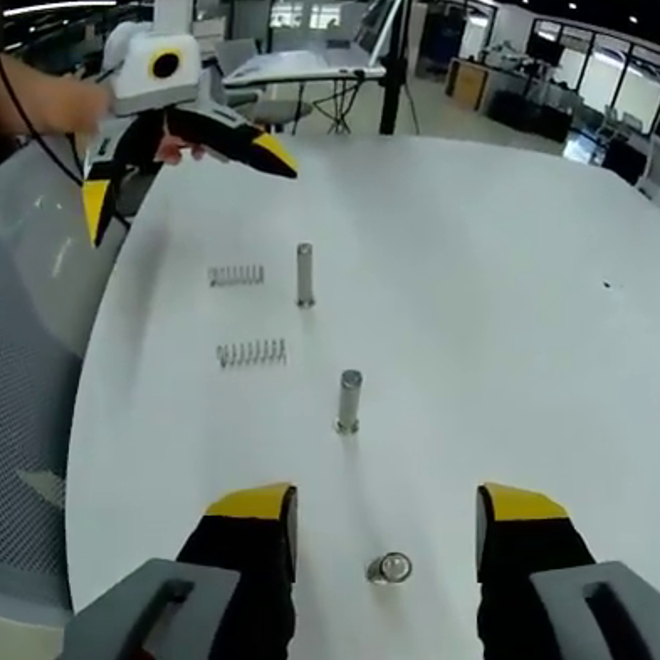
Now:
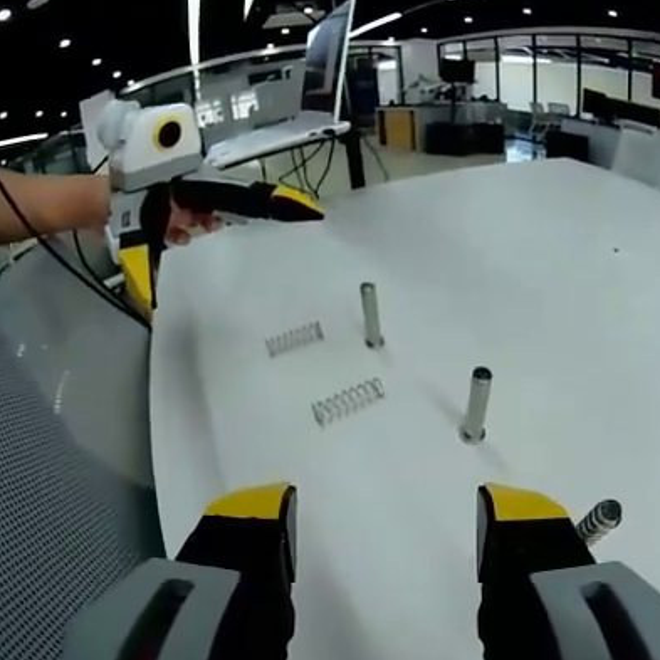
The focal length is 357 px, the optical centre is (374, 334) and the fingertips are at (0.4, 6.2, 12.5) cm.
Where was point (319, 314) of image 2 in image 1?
[269, 258]
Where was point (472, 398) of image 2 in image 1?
[342, 398]
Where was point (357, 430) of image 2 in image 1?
[249, 384]
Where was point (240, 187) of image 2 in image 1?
[227, 126]
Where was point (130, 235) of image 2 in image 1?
[100, 166]
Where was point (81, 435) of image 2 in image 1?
[41, 310]
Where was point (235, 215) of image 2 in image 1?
[218, 153]
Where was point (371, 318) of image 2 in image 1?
[304, 278]
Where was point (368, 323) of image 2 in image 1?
[300, 282]
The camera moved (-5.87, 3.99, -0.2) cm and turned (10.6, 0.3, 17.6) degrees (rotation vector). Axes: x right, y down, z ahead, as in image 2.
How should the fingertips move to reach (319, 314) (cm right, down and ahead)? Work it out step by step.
Same point in image 1: (269, 258)
Lens distortion: too large to triangulate
Depth ≈ 34.9 cm
Right of the camera = (x - centre x) · depth / focal length = (319 - 374) · 34.9 / 357 = -5.4 cm
Down from the camera = (y - centre y) · depth / focal length = (314 - 334) · 34.9 / 357 = -2.0 cm
Offset = (right, down, depth) - fingertips = (-5.4, -2.0, 34.9) - (0.4, 6.2, 12.5) = (-5.8, -8.2, 22.4) cm
Would the fingertips close on that exact spot? no
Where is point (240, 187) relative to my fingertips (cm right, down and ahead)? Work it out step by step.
Same point in image 1: (227, 126)
Lens distortion: too large to triangulate
Depth ≈ 26.0 cm
Right of the camera ≈ -11.0 cm
Down from the camera ≈ -12.0 cm
Offset = (right, down, depth) - fingertips = (-11.0, -12.0, 26.0) - (0.4, 6.2, 12.5) = (-11.4, -18.2, 13.5) cm
Would the fingertips close on that exact spot? no
